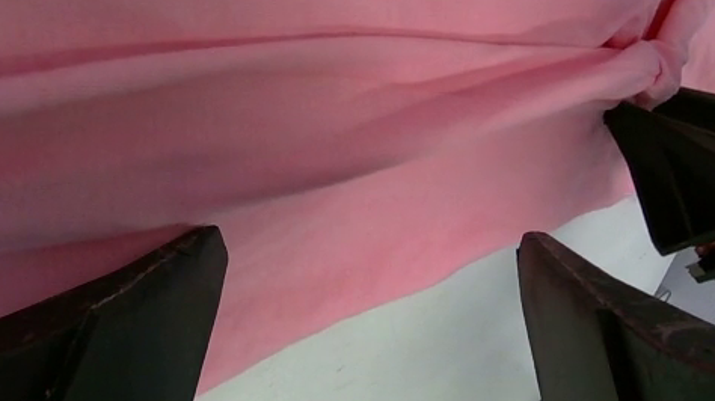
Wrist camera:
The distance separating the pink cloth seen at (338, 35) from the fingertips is 2.1 in.
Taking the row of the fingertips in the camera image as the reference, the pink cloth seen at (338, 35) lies above it.
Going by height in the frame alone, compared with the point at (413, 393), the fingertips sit higher.
